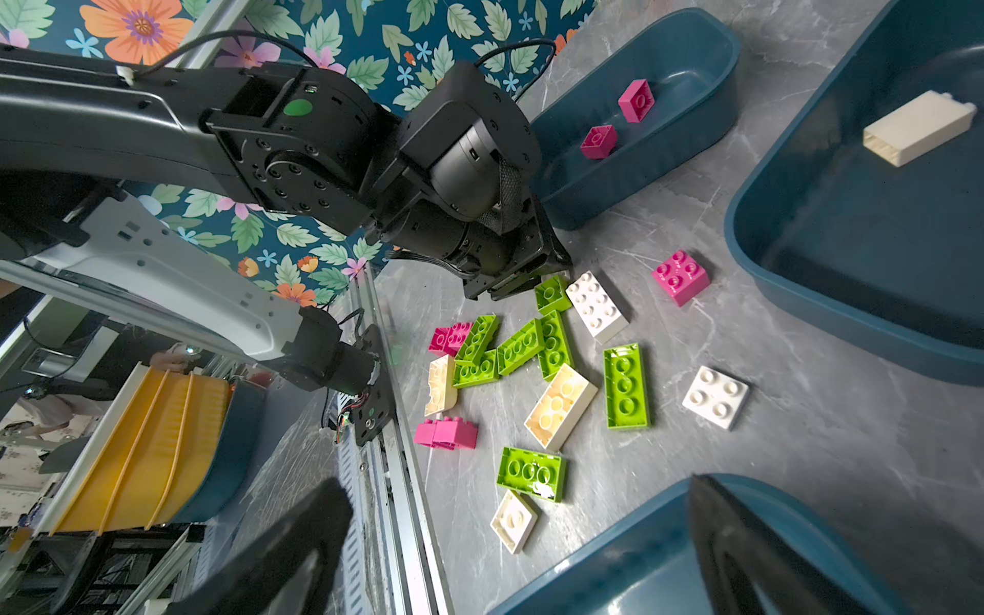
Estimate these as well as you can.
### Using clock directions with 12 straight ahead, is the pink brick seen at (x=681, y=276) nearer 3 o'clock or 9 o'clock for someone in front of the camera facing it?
9 o'clock

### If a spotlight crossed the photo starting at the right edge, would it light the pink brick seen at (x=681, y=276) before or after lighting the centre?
before

